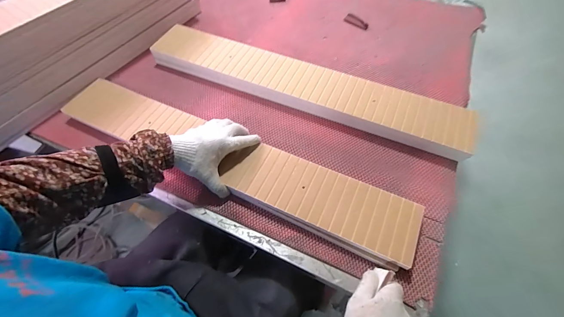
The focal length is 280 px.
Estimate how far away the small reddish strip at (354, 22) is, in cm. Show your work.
Opposite edges: (345, 16), (368, 26)
True size ~ 7.4 cm
Size in the image = sqrt((368 - 345)**2 + (26 - 16)**2) = 25 px
Depth = focal length * true size / size in the image = 280 * 7.4 / 25 = 82.9 cm
